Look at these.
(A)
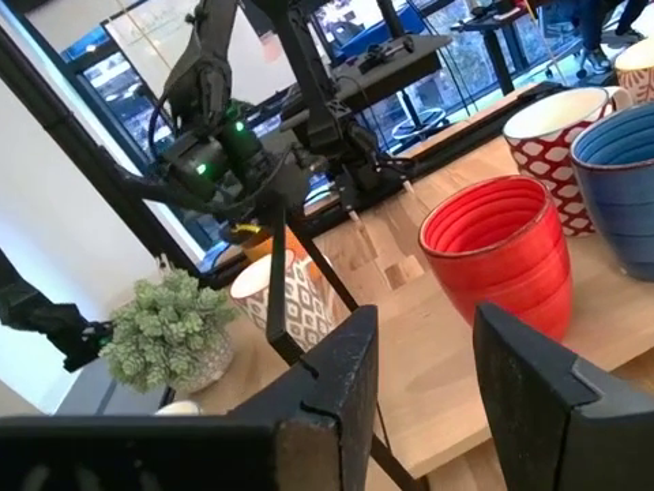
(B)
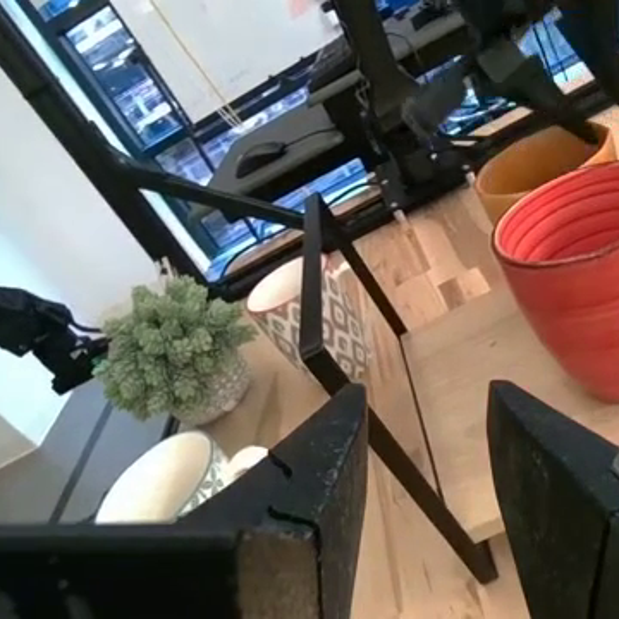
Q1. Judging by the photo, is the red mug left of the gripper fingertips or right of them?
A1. Right.

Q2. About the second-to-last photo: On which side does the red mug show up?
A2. Right.

